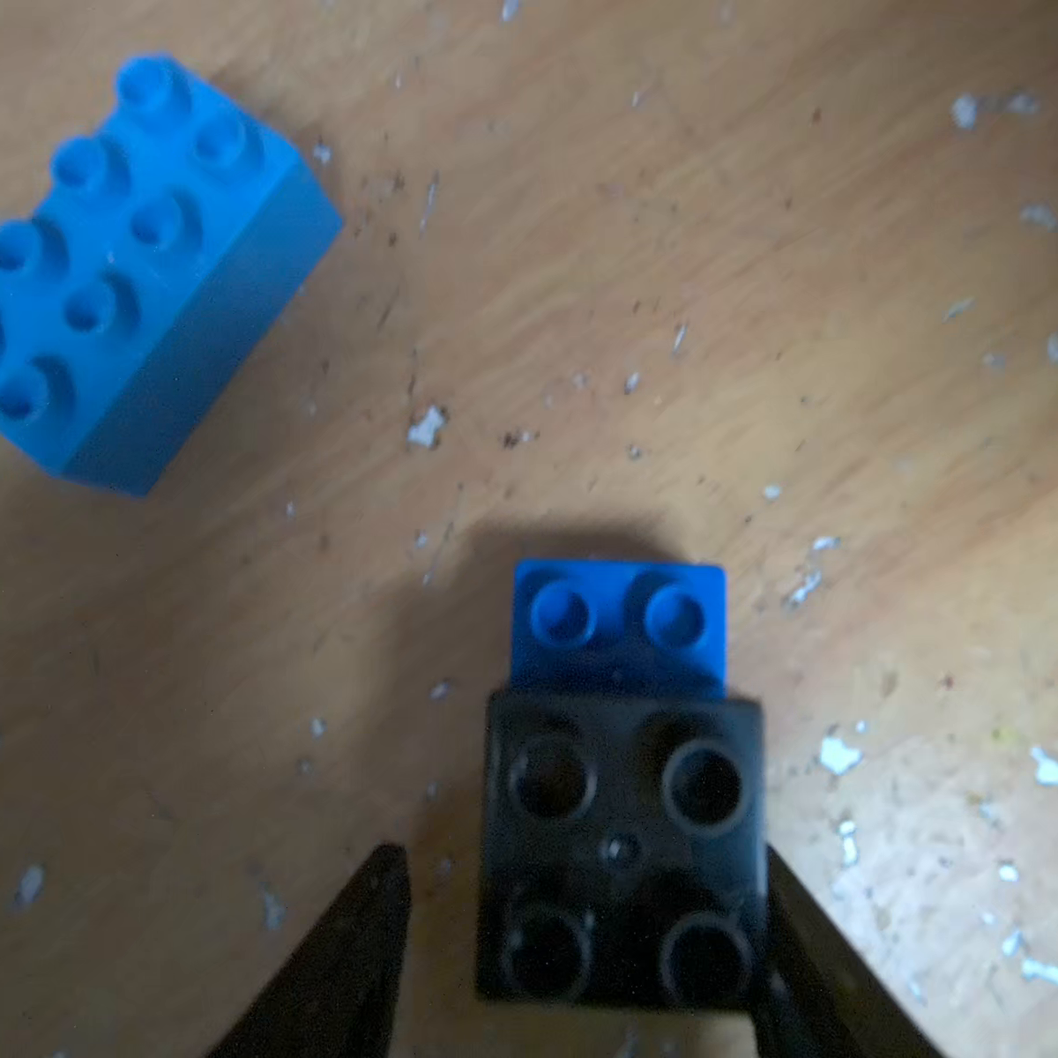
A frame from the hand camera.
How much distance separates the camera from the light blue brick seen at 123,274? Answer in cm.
~9.1 centimetres
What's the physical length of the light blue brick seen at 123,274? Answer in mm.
~59 millimetres
